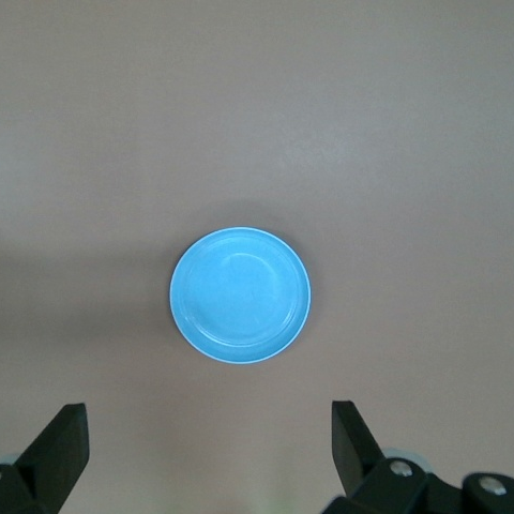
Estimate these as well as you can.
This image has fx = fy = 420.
Determine if the end effector, advanced 100 centimeters along its pointing direction, would still be short of the blue plate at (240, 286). Answer in JSON.
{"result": false}
How much left-right adjustment before the fingers are lined up with the blue plate, in cm? Answer in JSON. Count right as positive.
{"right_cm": 2.0}
